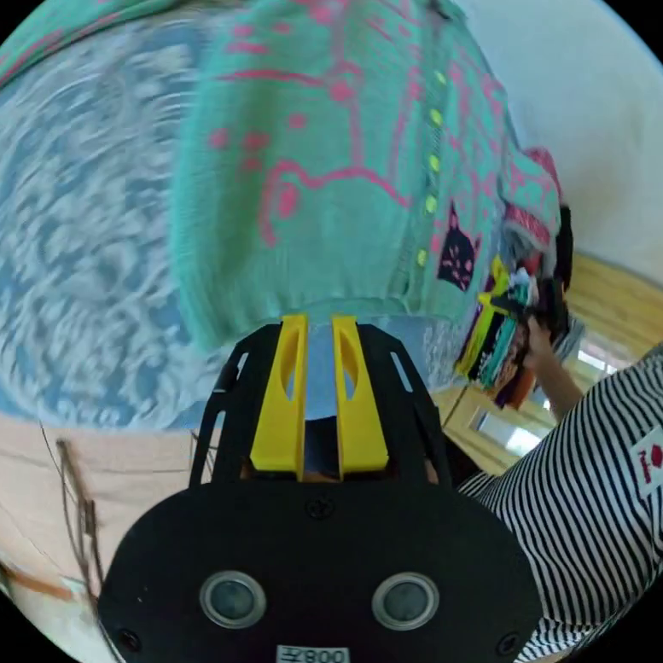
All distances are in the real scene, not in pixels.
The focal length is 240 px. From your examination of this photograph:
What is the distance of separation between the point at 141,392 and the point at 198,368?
7.4cm

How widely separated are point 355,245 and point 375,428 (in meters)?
0.274

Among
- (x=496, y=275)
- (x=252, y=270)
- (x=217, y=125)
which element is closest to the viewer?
(x=217, y=125)

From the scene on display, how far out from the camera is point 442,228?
419 mm

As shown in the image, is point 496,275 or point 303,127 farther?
point 496,275

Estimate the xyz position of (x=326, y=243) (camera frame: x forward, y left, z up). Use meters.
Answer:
(0.280, 0.005, 0.107)

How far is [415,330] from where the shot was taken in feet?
1.767

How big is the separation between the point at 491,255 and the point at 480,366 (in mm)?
396

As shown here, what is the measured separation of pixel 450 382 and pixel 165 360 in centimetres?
89.9

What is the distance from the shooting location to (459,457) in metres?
0.511

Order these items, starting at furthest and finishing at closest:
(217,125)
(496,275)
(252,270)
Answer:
(496,275) > (252,270) > (217,125)

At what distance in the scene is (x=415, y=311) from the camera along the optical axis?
480 mm

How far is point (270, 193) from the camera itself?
21.4cm

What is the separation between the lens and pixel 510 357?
716mm

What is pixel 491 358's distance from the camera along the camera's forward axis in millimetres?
758

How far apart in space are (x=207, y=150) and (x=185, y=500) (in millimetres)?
247

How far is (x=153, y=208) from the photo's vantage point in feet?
0.544

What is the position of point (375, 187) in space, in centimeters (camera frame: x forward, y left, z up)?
(28.2, -6.0, 19.0)

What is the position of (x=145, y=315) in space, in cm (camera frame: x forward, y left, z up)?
(19.5, 18.5, 1.5)

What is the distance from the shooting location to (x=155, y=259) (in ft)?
0.608

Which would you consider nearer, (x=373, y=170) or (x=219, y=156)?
(x=219, y=156)

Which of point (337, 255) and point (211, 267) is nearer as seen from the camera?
point (211, 267)

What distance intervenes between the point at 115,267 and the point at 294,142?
216 millimetres
